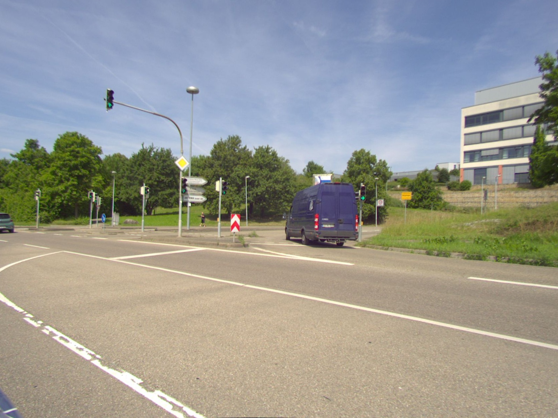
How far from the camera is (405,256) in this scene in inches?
480

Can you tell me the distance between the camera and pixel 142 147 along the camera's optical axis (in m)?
62.4

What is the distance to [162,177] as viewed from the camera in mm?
59652

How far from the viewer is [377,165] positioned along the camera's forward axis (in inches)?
1975

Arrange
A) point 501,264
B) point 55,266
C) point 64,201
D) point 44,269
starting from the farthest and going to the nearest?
point 64,201 > point 501,264 > point 55,266 > point 44,269

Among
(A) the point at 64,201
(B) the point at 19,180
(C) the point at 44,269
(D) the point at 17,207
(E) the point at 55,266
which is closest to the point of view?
(C) the point at 44,269

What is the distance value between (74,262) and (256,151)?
42.8m

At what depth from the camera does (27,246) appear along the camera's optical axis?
597 inches

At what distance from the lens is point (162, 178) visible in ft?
194

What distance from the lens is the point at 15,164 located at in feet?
171

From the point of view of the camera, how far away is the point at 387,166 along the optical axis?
2003 inches

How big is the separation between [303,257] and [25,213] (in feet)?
158

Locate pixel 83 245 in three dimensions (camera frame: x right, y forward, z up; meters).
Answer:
(-9.03, 15.53, -1.64)

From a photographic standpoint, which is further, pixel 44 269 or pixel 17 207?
pixel 17 207

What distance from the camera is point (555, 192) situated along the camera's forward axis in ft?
213

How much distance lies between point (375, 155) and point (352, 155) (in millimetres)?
3260

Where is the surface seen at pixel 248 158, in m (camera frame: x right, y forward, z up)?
(-4.70, 53.55, 7.64)

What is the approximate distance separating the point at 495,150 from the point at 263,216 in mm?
57477

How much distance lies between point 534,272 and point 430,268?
2326 millimetres

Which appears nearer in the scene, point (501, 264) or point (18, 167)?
point (501, 264)

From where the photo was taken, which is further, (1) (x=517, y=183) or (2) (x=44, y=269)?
(1) (x=517, y=183)

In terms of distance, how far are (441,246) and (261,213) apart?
4086 centimetres

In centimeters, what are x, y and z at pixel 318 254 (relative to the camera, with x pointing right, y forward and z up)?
(136, 1234, -156)
